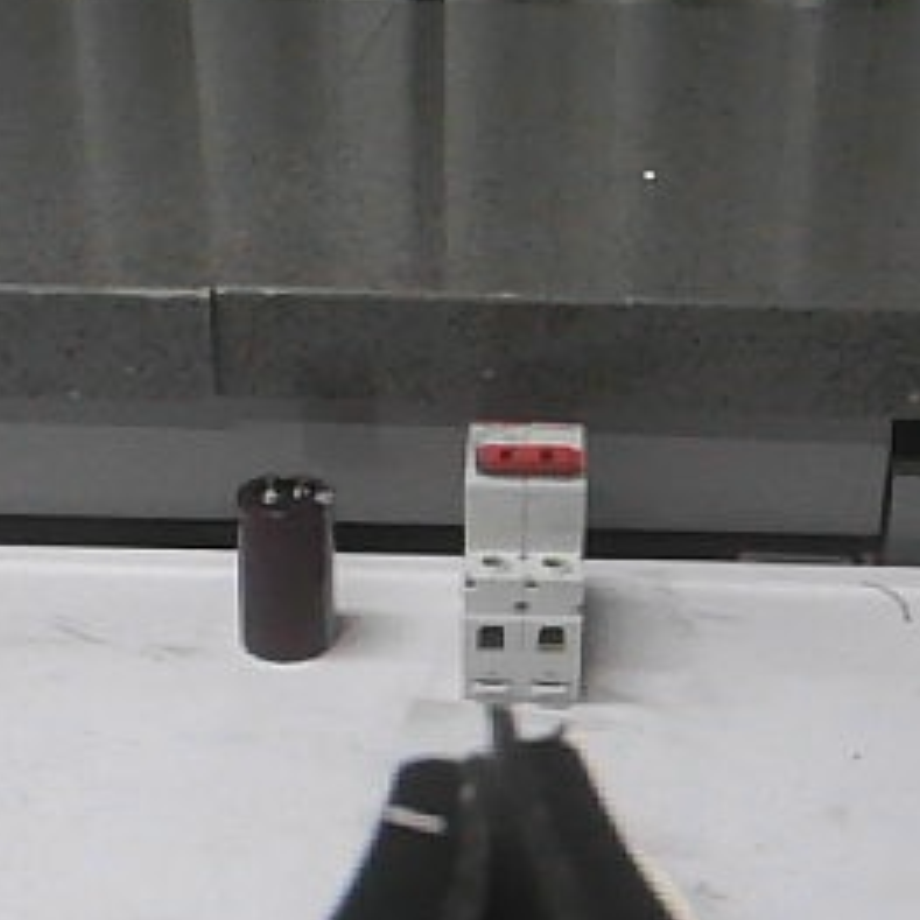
**Question:** How far away does the breaker near (x=519, y=571) sit from the point where this was shot? (Unit: centimeters) Reply in plain English.
**Answer:** The depth is 49.6 centimeters.

**Question:** Need the breaker near (x=519, y=571)'s length. (Unit: centimeters) Reply in plain English.
**Answer:** Around 8.2 centimeters long.

**Question:** width of the breaker near (x=519, y=571)? (Unit: centimeters) Reply in plain English.
**Answer:** About 3.4 centimeters across.

